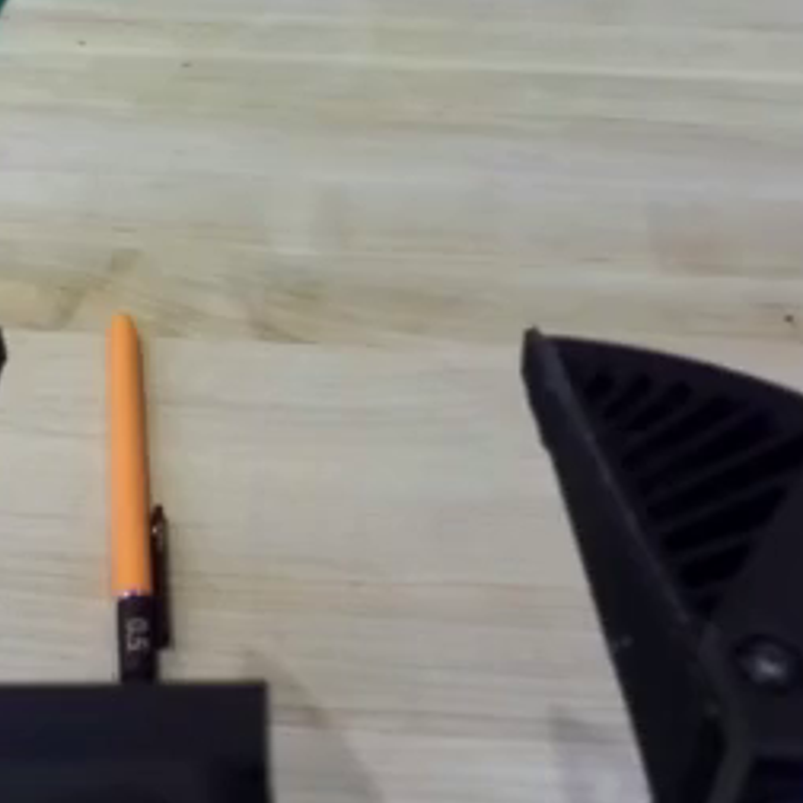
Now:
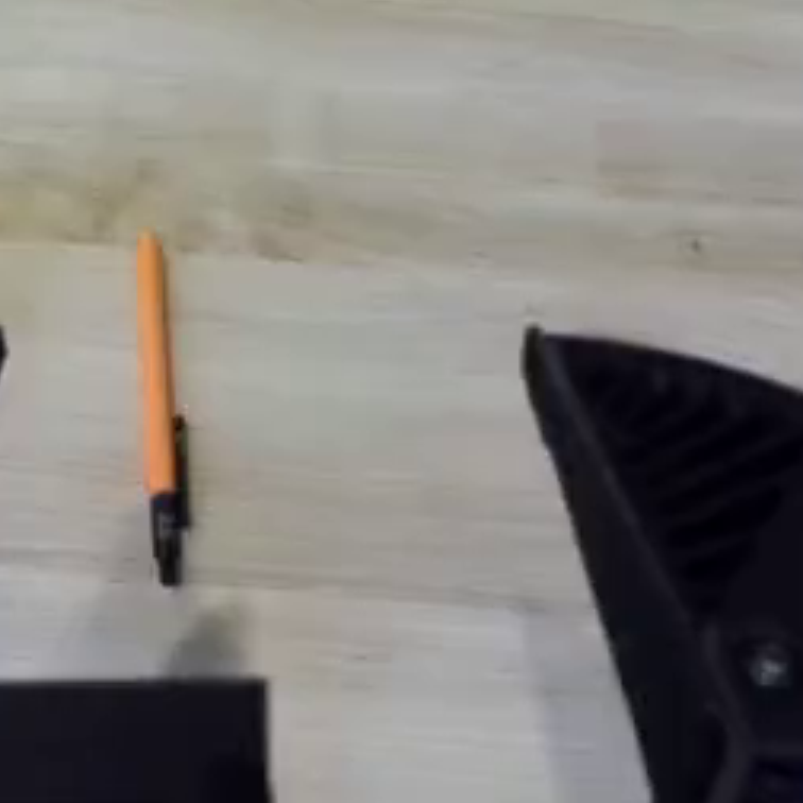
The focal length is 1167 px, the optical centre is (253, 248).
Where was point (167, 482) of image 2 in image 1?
[139, 582]
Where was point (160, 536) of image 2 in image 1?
[129, 648]
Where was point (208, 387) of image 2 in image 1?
[194, 478]
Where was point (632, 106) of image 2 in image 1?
[681, 192]
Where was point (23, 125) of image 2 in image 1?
out of view
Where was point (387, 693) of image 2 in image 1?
out of view
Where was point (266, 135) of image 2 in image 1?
[262, 225]
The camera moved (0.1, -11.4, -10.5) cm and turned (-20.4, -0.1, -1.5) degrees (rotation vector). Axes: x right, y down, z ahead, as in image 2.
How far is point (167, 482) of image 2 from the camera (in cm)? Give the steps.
Same point in image 1: (139, 582)
Lens distortion: small
Corrected for the turn = (139, 582) rotated by (20.4, 0.1, 1.5) degrees = (142, 155)
Parallax in y = 155 - 482 = -327 px
Pixels from centre = 155 - 248 = -93 px
Depth = (focal length * move down - pixels from centre * move ahead) / parallax = (1167 * (-11.4) - (-93) * (-10.5)) / (-327) = (-13303.8 - 976.5) / (-327) = -14280.3 / (-327) = 43.7 cm
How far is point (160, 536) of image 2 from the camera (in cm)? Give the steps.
Same point in image 1: (129, 648)
Lens distortion: small
Corrected for the turn = (129, 648) rotated by (20.4, 0.1, 1.5) degrees = (133, 215)
Parallax in y = 215 - 536 = -321 px
Pixels from centre = 215 - 248 = -33 px
Depth = (focal length * move down - pixels from centre * move ahead) / parallax = (1167 * (-11.4) - (-33) * (-10.5)) / (-321) = (-13303.8 - 346.5) / (-321) = -13650.3 / (-321) = 42.5 cm
